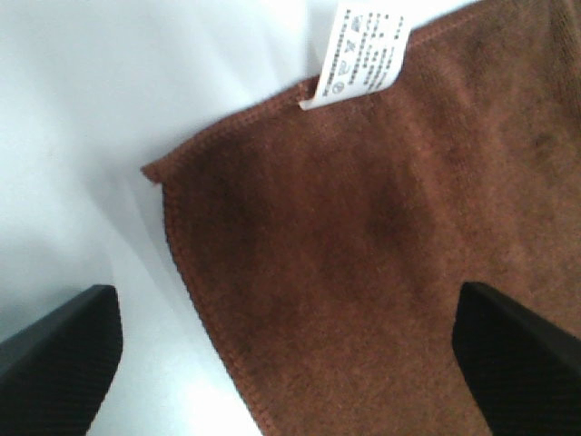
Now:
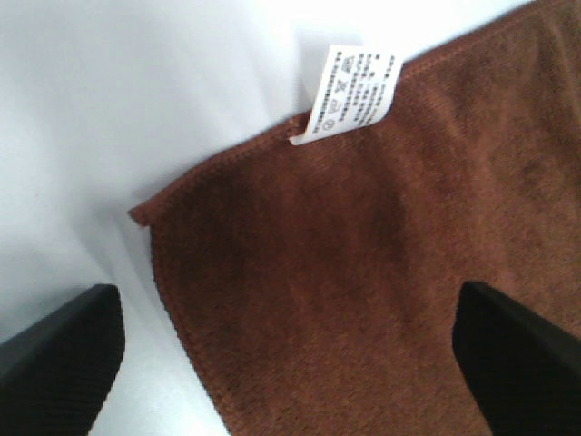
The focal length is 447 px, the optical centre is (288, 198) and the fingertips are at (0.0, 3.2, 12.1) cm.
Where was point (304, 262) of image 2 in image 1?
[314, 228]
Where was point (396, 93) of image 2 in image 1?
[405, 59]
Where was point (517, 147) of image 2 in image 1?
[529, 118]
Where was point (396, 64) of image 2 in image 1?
[405, 25]
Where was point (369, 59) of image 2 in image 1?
[378, 19]
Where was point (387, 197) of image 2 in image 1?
[397, 166]
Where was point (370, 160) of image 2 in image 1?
[380, 127]
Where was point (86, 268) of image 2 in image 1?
[100, 227]
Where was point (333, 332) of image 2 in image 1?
[343, 301]
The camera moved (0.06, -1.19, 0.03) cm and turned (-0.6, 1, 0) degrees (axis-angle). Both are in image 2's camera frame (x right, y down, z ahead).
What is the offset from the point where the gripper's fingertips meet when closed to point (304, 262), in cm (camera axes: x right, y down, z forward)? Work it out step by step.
In image 1: (314, 228)
Lens distortion: small
With the camera's turn undone = (314, 228) rotated by (0.6, -1, 0) degrees = (306, 223)
Disparity in y = 223 - 262 = -39 px
Pixels from centre = 223 - 198 = 25 px
Depth = (focal length * move down - pixels from centre * move ahead) / disparity = (447 * (-1.19) - 25 * 0.03) / (-39) = (-531.93 - 0.75) / (-39) = -532.68 / (-39) = 13.7 cm
Right of the camera = (x - centre x) * depth / focal length = (304 - 288) * 13.7 / 447 = 0.5 cm
Down from the camera = (y - centre y) * depth / focal length = (262 - 198) * 13.7 / 447 = 2.0 cm
Offset = (right, down, depth) - fingertips = (0.5, 2.0, 13.7) - (0.0, 3.2, 12.1) = (0.5, -1.2, 1.6) cm
Between the fingers? no
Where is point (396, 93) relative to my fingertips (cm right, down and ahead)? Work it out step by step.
In image 1: (405, 59)
Lens distortion: small
With the camera's turn undone = (405, 59) rotated by (0.6, -1, 0) degrees = (397, 54)
Disparity in y = 54 - 93 = -39 px
Pixels from centre = 54 - 198 = -144 px
Depth = (focal length * move down - pixels from centre * move ahead) / disparity = (447 * (-1.19) - (-144) * 0.03) / (-39) = (-531.93 - (-4.32)) / (-39) = -527.61 / (-39) = 13.5 cm
Right of the camera = (x - centre x) * depth / focal length = (396 - 288) * 13.5 / 447 = 3.3 cm
Down from the camera = (y - centre y) * depth / focal length = (93 - 198) * 13.5 / 447 = -3.2 cm
Offset = (right, down, depth) - fingertips = (3.3, -3.2, 13.5) - (0.0, 3.2, 12.1) = (3.3, -6.4, 1.4) cm
Between the fingers? no
